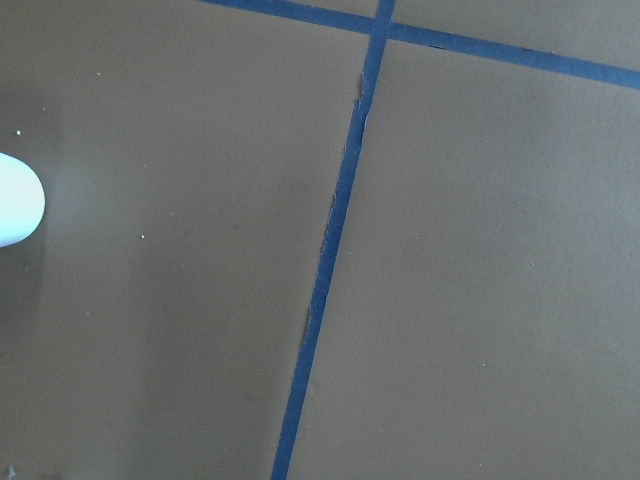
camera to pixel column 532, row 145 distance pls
28.2cm

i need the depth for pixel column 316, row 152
28.8cm

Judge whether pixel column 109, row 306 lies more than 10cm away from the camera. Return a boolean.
true

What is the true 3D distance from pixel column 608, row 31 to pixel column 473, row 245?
15.2cm

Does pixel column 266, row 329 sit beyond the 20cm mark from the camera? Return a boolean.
true

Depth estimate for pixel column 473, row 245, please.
28.7cm

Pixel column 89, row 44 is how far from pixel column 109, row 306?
16.8cm

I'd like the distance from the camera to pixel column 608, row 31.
27.7cm

